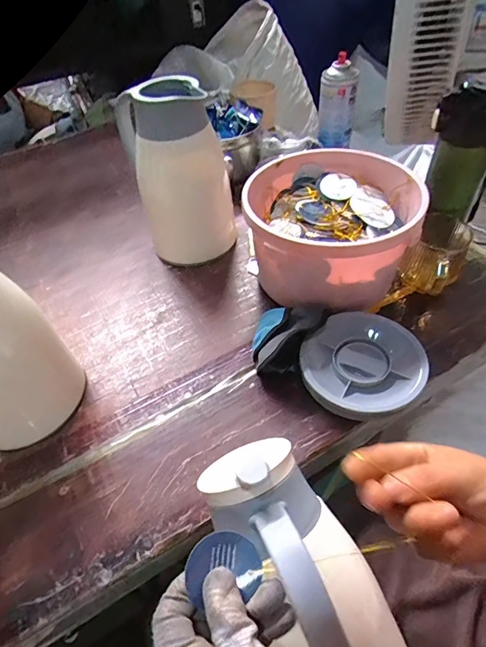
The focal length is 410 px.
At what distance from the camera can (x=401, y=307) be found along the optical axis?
1.945ft

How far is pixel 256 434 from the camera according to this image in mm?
445

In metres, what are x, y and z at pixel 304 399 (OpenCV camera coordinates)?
(0.070, 0.087, 0.466)

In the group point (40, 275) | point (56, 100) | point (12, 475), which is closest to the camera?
point (12, 475)

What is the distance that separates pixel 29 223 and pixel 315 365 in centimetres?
64.3

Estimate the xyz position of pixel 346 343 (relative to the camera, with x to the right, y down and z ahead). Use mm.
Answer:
(123, 24, 483)

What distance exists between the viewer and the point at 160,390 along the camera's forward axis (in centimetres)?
49.6

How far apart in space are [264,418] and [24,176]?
2.662ft

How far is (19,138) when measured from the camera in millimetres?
1376

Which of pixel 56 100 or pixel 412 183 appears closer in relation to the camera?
pixel 412 183

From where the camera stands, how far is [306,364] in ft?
1.505

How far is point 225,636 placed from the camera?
23.8 cm

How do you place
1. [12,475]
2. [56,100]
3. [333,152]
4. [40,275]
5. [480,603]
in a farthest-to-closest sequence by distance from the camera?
1. [56,100]
2. [40,275]
3. [333,152]
4. [12,475]
5. [480,603]

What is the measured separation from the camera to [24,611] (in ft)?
1.157

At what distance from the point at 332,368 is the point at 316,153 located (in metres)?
0.318

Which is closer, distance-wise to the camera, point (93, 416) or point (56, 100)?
point (93, 416)

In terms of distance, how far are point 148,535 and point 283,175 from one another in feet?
1.592

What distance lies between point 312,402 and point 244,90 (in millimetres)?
826

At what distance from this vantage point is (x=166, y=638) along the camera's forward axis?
24.3 centimetres

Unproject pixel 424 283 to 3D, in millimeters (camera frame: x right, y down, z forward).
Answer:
(246, -55, 555)

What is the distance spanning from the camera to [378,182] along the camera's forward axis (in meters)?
0.568

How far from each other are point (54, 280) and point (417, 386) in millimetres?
550

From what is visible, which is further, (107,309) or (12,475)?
(107,309)
